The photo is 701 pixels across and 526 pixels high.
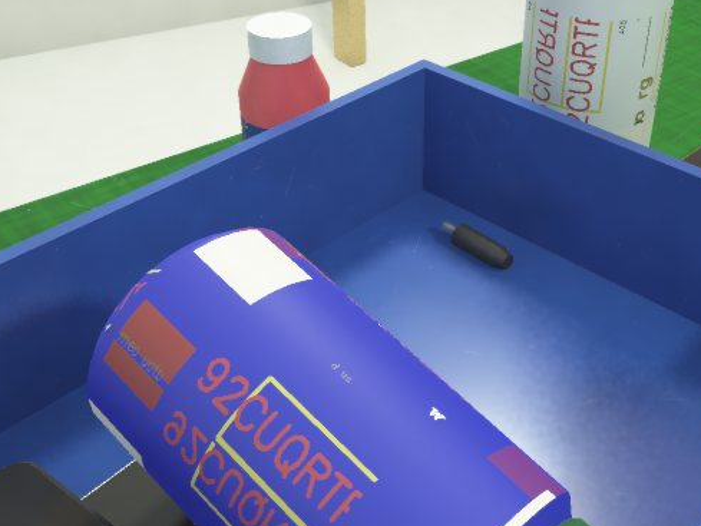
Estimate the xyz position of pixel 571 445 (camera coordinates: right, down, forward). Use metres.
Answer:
(0.086, 0.071, 0.380)

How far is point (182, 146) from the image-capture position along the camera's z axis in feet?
7.753

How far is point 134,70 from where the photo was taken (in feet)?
8.877

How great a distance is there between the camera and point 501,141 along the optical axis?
0.476 metres

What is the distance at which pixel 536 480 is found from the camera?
0.874 ft

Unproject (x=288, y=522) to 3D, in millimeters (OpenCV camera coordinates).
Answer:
(-16, 68, 261)

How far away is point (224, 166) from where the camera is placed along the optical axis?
16.68 inches

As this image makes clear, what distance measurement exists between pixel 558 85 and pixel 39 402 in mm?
291

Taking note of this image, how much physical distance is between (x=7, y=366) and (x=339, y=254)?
0.545 feet

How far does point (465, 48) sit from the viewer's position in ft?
9.170

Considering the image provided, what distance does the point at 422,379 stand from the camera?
28.4 centimetres

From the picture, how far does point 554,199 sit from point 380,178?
91 millimetres

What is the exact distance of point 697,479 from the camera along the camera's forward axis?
36.3 cm

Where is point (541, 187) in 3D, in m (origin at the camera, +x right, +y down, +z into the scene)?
(0.092, -0.037, 0.470)

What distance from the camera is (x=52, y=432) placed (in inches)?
15.63
